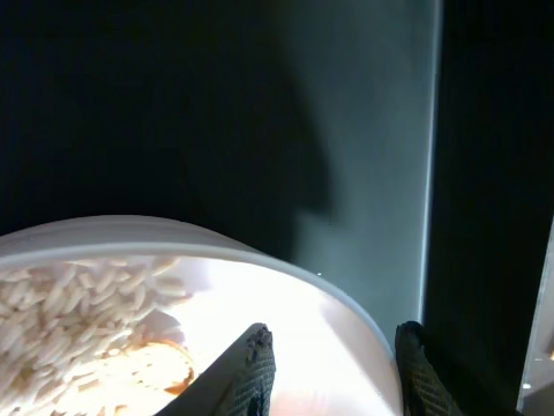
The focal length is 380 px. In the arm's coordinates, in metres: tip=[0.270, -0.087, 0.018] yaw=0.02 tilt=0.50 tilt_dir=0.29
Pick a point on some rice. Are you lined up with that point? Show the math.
Rice: pixel (49, 313)
Where the gripper would land: (296, 302)
Error right in the picture ≈ -0.061 m
Error up in the picture ≈ 0.010 m, after correcting for the viewing angle (in raw pixels, the point is below the landing spot)
Picture right, in the arm's axes = (cos(yaw), sin(yaw)) = (cos(0.02), sin(0.02)) = (1.000, 0.020)
Picture up, in the arm's axes = (-sin(yaw), cos(yaw)) = (-0.020, 1.000)
Move = error right × picture right + error up × picture up = -0.061 × (1.000, 0.020) + 0.010 × (-0.020, 1.000) = (-0.061, 0.009) m
Target = tip + move = (0.270, -0.087) + (-0.061, 0.009) = (0.209, -0.078) m
Length of the move = √((-0.061)² + 0.009²) = 0.062 m
Lined up (within 0.02 m)? 0.062 ≥ 0.02, so no
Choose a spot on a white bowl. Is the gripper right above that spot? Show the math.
White bowl: pixel (249, 287)
Where the gripper would land: (296, 302)
Error right in the picture ≈ -0.013 m
Error up in the picture ≈ 0.007 m
Picture right, in the arm's axes = (cos(yaw), sin(yaw)) = (cos(0.02), sin(0.02)) = (1.000, 0.020)
Picture up, in the arm's axes = (-sin(yaw), cos(yaw)) = (-0.020, 1.000)
Move = error right × picture right + error up × picture up = -0.013 × (1.000, 0.020) + 0.007 × (-0.020, 1.000) = (-0.013, 0.007) m
Target = tip + move = (0.270, -0.087) + (-0.013, 0.007) = (0.257, -0.080) m
Length of the move = √((-0.013)² + 0.007²) = 0.015 m
Lined up (within 0.02 m)? 0.015 < 0.02, so yes
